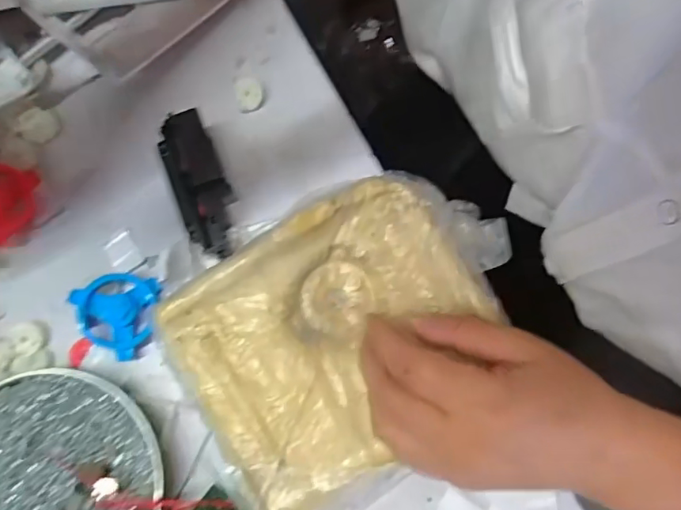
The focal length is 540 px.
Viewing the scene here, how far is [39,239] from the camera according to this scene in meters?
0.353

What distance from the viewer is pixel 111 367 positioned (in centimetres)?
33.4

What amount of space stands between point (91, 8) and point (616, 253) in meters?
0.365

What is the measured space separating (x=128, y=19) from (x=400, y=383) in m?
0.307

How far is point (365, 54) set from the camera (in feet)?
3.474

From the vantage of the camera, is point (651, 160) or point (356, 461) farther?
point (356, 461)

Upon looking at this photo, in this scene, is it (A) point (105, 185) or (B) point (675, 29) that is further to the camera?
(A) point (105, 185)

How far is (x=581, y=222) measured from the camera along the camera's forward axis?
0.935 feet

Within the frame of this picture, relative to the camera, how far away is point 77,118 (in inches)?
14.53

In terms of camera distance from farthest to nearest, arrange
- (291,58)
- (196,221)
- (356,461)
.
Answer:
(291,58), (196,221), (356,461)

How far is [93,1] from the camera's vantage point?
365mm

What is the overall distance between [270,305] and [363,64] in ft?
2.788

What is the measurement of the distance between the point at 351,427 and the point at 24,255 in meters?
0.243

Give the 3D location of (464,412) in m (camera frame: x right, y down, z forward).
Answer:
(0.055, 0.070, 0.243)

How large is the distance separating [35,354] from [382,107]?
0.872 meters

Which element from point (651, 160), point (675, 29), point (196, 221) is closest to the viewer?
point (675, 29)

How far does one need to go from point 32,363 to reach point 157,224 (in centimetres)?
11.9

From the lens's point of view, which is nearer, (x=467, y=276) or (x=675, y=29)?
(x=675, y=29)

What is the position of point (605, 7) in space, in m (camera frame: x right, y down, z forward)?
(0.115, -0.108, 0.242)

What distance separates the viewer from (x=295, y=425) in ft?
1.010

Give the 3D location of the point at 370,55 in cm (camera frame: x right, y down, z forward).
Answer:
(5.8, -39.1, 106.6)

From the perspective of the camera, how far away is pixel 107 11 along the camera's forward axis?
14.47 inches

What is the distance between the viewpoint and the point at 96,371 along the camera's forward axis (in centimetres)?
33.0
